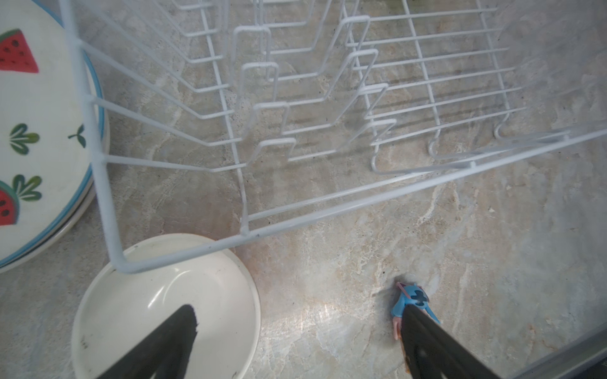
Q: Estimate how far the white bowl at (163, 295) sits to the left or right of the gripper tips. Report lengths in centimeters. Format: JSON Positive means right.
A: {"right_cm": -12.2}
